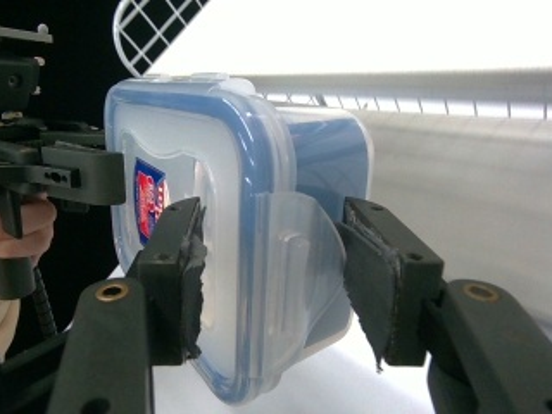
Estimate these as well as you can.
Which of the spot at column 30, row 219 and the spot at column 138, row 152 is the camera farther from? The spot at column 30, row 219.
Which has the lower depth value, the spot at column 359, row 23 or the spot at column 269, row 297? The spot at column 269, row 297.
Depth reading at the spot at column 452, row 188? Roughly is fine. 33 cm.
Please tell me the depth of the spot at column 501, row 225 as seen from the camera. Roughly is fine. 30 cm.
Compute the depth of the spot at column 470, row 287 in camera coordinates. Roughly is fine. 7 cm.
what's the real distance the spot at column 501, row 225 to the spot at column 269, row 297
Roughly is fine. 27 cm.
